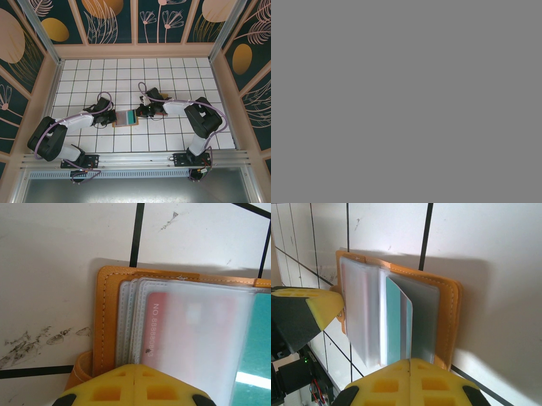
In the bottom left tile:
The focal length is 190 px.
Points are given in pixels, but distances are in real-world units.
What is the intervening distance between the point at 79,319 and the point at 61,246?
3.3cm

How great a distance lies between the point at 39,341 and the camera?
0.264 feet

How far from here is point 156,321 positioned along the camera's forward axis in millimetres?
92

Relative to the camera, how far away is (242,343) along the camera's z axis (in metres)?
0.120

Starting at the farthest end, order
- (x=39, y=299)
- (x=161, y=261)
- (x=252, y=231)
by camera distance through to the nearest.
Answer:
(x=252, y=231) → (x=161, y=261) → (x=39, y=299)

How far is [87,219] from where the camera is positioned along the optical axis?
8.0 centimetres

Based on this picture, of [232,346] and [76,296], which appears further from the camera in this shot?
[232,346]

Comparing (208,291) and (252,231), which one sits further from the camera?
(252,231)

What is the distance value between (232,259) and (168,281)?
0.186ft

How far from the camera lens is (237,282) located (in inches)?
4.56

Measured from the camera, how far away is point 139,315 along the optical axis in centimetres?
8.8

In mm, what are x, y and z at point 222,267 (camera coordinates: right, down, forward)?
(54, -23, 119)

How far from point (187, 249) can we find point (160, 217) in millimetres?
23

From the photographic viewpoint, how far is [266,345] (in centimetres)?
12.2

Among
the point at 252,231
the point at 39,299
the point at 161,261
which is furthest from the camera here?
the point at 252,231

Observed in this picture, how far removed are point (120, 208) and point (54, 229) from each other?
0.031m

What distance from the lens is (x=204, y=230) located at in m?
0.108

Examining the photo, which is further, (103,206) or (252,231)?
(252,231)

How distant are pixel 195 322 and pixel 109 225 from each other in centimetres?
6.5

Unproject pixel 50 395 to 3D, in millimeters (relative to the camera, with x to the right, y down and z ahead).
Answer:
(-40, 43, 87)

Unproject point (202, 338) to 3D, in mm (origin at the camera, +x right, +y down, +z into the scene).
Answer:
(38, 19, 106)

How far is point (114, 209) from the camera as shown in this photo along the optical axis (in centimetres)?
8.4

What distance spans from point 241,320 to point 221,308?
0.020 meters
